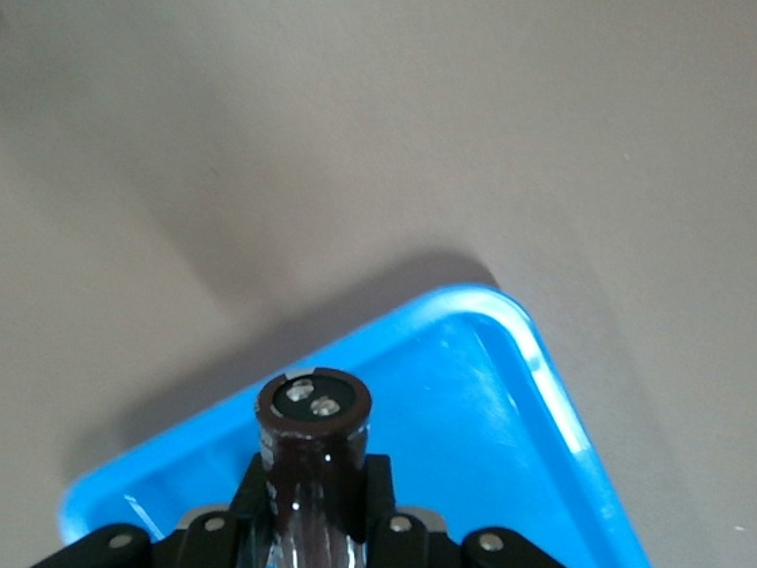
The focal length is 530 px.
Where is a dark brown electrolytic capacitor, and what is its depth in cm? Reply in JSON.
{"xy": [311, 413], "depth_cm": 13.2}
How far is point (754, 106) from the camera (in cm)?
24.1
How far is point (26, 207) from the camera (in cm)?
25.0
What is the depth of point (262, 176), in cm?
24.8
